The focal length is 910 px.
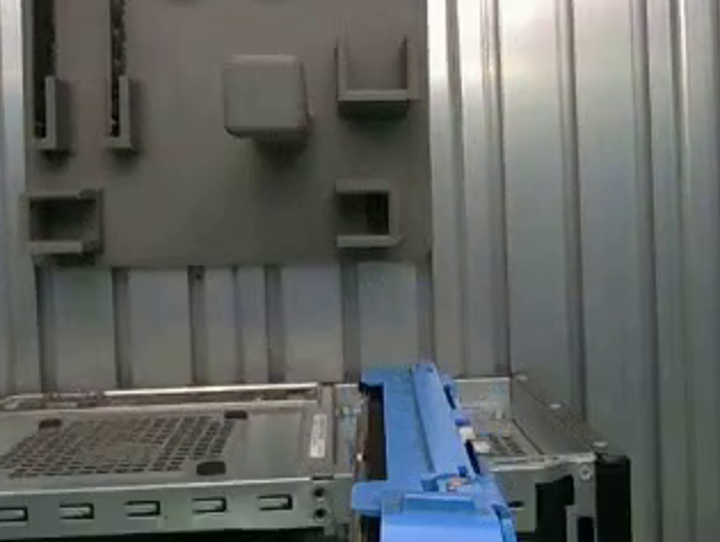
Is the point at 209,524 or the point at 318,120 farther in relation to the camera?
the point at 318,120

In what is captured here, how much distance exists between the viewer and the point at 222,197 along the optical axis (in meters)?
0.465

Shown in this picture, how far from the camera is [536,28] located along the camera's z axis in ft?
1.547

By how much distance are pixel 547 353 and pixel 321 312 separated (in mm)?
122

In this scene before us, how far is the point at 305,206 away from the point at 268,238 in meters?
0.025

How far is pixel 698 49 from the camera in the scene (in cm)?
47.4

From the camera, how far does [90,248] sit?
1.448 feet

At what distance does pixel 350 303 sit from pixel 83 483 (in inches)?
7.73

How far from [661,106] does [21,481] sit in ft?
1.175

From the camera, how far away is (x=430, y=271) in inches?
18.89

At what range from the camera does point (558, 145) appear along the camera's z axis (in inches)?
18.73

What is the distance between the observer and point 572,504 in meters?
0.314

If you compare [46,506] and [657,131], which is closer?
[46,506]

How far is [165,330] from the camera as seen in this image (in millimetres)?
475

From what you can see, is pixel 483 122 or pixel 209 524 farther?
pixel 483 122

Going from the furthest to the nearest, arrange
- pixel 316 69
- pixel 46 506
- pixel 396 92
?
1. pixel 316 69
2. pixel 396 92
3. pixel 46 506

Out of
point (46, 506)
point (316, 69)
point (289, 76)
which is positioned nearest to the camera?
point (46, 506)

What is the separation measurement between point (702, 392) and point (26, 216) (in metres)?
0.358

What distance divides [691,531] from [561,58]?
0.866ft

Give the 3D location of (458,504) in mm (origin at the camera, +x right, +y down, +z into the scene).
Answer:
(16, 37, 144)

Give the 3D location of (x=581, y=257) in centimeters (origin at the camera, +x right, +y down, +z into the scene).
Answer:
(11.8, -0.8, 47.9)

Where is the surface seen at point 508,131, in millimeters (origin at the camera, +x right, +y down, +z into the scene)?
(79, -74, 474)

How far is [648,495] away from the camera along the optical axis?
0.488 meters
